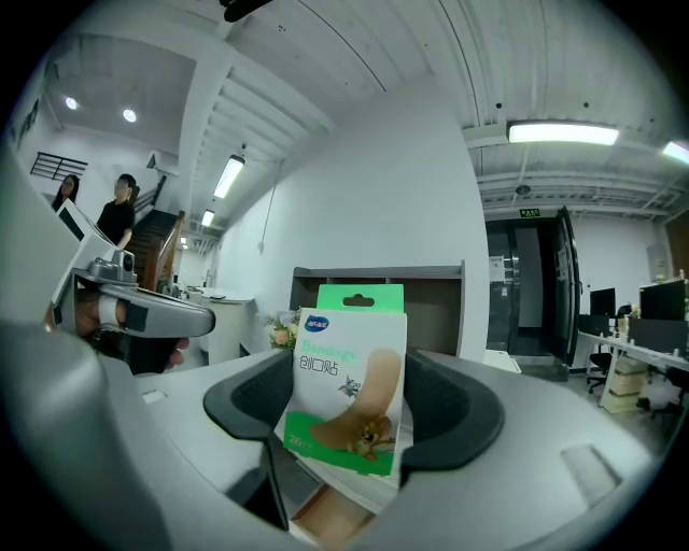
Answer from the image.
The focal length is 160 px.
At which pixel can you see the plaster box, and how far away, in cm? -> (x=348, y=386), 7.5 centimeters
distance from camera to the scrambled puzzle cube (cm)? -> I can't tell, because I don't see any scrambled puzzle cube.
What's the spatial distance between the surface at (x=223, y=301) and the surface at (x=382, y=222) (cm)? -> About 125.8 centimeters
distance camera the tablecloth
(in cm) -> I can't see the tablecloth here.
